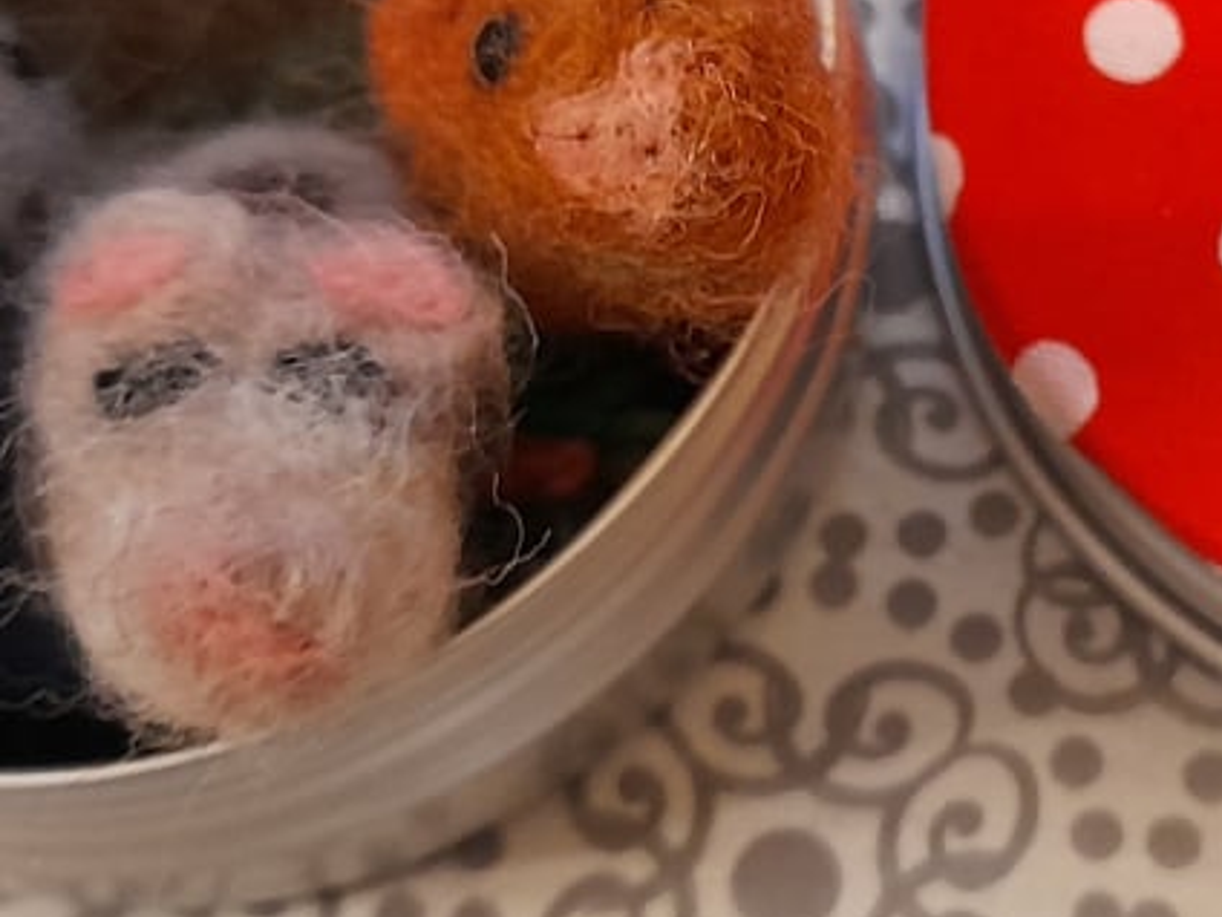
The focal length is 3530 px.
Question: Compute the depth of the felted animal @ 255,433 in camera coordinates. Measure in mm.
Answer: 192 mm

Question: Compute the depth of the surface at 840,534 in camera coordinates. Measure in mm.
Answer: 261 mm

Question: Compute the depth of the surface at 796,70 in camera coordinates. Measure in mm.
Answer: 197 mm

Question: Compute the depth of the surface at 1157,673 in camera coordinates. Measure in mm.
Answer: 257 mm

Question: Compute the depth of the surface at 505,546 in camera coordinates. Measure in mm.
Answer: 219 mm

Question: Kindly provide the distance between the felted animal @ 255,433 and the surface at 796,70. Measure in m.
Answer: 0.036 m

